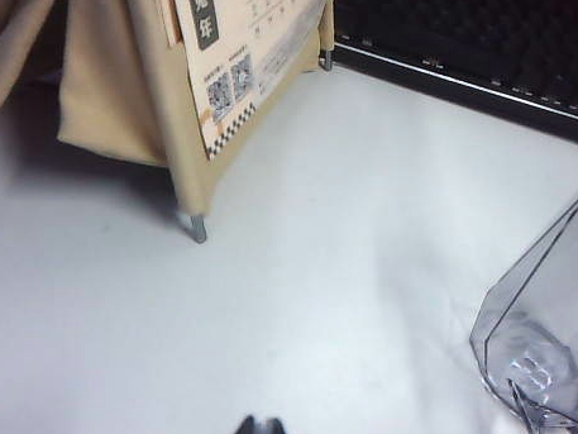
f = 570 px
1. Tell me the distance from the viewpoint to the spot at pixel <220, 270>. I need it in centimetres. A rough figure will do. Tell me briefly.
Looks like 26 cm.
2. Say whether the spot at pixel <75, 210> is located less than 10 cm from the camera that shot this. (Y/N)
N.
3. Does the camera see the spot at pixel <325, 53> at a greater distance than the spot at pixel <70, 265>? (Y/N)
Y.
